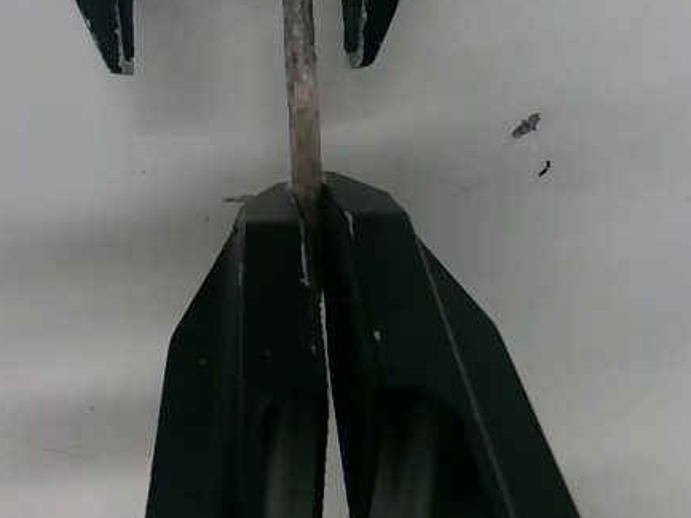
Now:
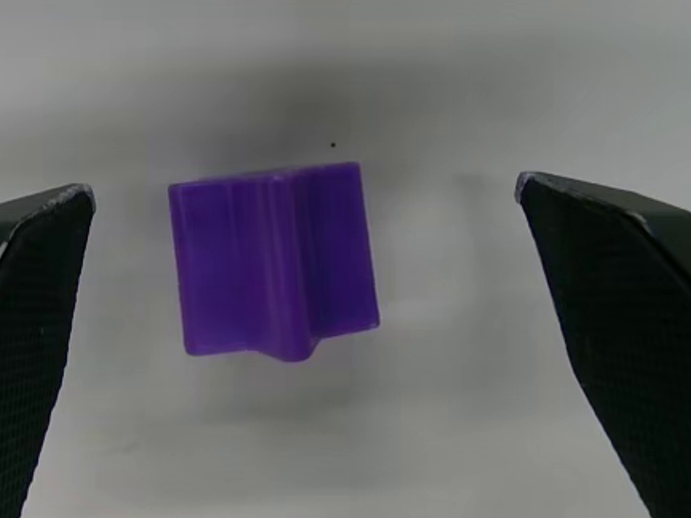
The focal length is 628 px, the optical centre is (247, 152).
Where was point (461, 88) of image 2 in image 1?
[598, 307]
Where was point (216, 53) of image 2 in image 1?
hidden
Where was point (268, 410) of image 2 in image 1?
out of view
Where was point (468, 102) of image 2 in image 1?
[608, 321]
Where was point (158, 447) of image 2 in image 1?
out of view
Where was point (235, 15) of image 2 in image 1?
hidden
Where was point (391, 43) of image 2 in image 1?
[518, 272]
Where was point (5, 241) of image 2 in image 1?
on the gripper
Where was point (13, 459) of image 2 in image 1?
on the gripper
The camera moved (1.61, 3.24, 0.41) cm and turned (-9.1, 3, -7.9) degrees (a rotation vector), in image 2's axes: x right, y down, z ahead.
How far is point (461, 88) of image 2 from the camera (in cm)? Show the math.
Same point in image 1: (598, 307)
Lens distortion: small
Corrected for the turn = (598, 307) rotated by (9.1, -3, 7.9) degrees = (530, 244)
Parallax in y = 244 - 88 = 156 px
Pixels from centre = 244 - 152 = 92 px
Depth = (focal length * move down - pixels from centre * move ahead) / parallax = (628 * 3.24 - 92 * 0.41) / 156 = (2034.72 - 37.72) / 156 = 1997 / 156 = 12.8 cm
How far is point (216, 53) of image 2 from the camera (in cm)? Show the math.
Same point in image 1: hidden, so can't triangulate
Depth by eye: about 12.1 cm
